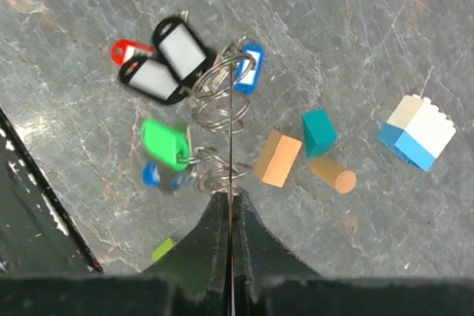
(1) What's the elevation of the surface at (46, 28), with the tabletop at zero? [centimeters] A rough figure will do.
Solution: Approx. 0 cm.
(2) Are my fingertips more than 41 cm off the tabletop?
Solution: No.
